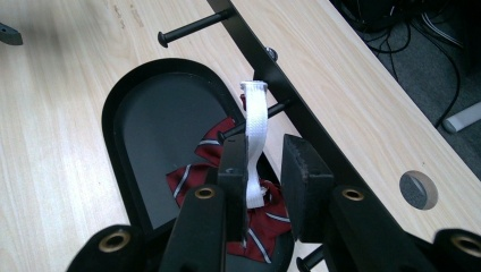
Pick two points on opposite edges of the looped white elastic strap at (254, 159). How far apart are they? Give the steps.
Real size ≈ 7.6 cm
Edge pixels: (254, 81), (254, 207)
Apparent size = 207 − 81 = 126 px
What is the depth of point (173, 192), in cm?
27.6
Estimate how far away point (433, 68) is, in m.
1.25
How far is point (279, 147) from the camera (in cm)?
31.7
